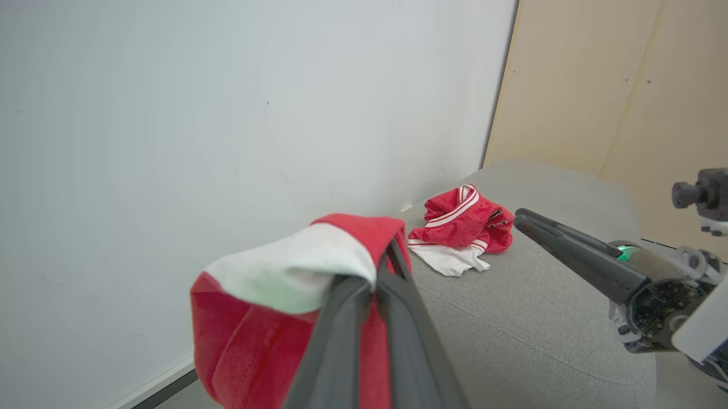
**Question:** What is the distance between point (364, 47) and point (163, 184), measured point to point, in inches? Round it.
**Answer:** 23 inches

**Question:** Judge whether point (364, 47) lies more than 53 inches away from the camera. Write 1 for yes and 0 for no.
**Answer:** 0

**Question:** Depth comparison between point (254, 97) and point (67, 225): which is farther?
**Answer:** point (254, 97)

